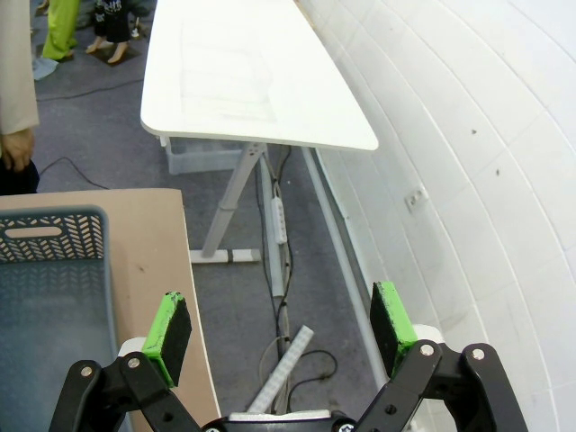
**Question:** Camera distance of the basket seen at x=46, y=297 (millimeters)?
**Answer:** Approx. 352 mm.

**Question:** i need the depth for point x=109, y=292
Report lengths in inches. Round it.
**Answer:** Approx. 11 in.

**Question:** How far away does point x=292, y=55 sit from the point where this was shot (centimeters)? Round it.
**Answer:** Approx. 85 cm.

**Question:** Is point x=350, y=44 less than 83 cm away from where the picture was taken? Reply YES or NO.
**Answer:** NO.

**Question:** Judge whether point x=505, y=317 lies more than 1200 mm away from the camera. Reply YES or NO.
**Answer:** NO.

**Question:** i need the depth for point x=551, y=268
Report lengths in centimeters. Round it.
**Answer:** Approx. 73 cm.

